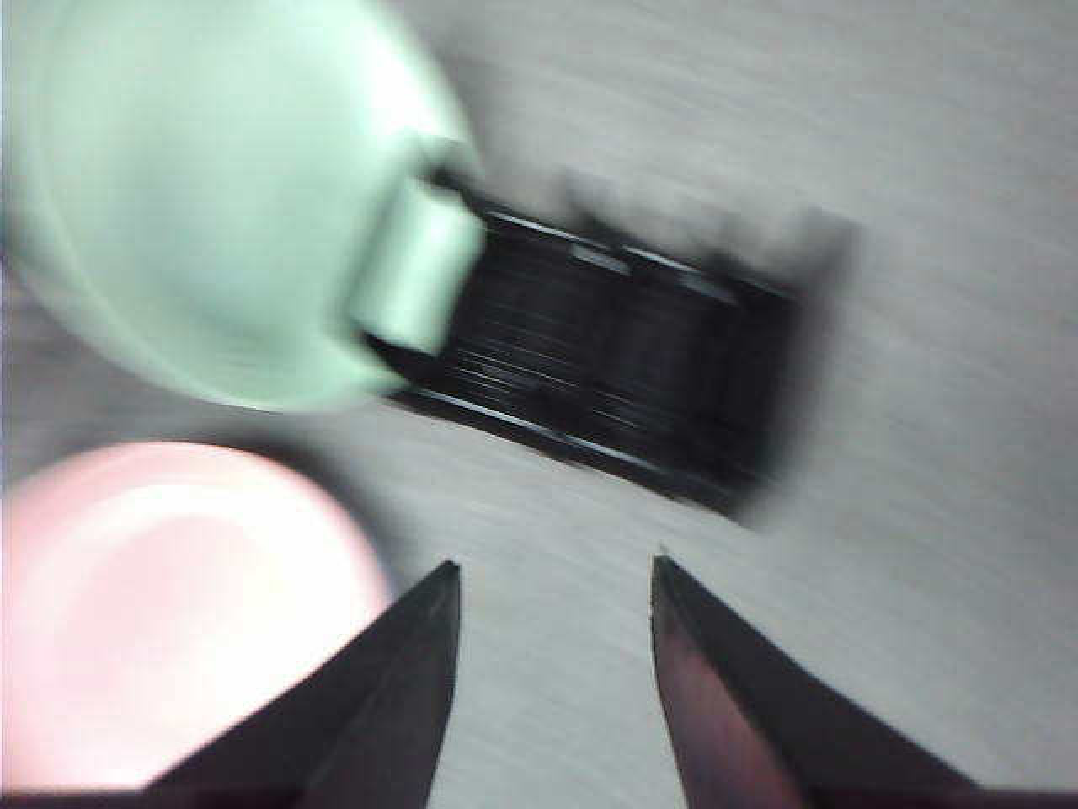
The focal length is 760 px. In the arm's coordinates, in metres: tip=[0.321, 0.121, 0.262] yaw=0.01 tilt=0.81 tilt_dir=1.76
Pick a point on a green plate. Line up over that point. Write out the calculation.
Green plate: pixel (204, 203)
Spot straight below the gripper: (642, 684)
Gap right in the image ≈ -0.174 m
Gap up in the image ≈ 0.189 m
Image right, in the arm's axes = (cos(yaw), sin(yaw)) = (cos(0.01), sin(0.01)) = (1.000, 0.010)
Image up, in the arm's axes = (-sin(yaw), cos(yaw)) = (-0.010, 1.000)
Move = gap right × image right + gap up × image up = -0.174 × (1.000, 0.010) + 0.189 × (-0.010, 1.000) = (-0.176, 0.187) m
New position = tip + move = (0.321, 0.121) + (-0.176, 0.187) = (0.145, 0.308) m
Distance to move = √((-0.176)² + 0.187²) = 0.257 m
Already lined up (within 0.02 m)? 0.257 ≥ 0.02, so no
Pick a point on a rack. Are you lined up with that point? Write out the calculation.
Rack: pixel (624, 361)
Spot straight below the gripper: (642, 684)
Gap right in the image ≈ -0.002 m
Gap up in the image ≈ 0.144 m
Image right, in the arm's axes = (cos(yaw), sin(yaw)) = (cos(0.01), sin(0.01)) = (1.000, 0.010)
Image up, in the arm's axes = (-sin(yaw), cos(yaw)) = (-0.010, 1.000)
Move = gap right × image right + gap up × image up = -0.002 × (1.000, 0.010) + 0.144 × (-0.010, 1.000) = (-0.003, 0.144) m
New position = tip + move = (0.321, 0.121) + (-0.003, 0.144) = (0.318, 0.265) m
Distance to move = √((-0.003)² + 0.144²) = 0.144 m
Lined up (within 0.02 m)? 0.144 ≥ 0.02, so no
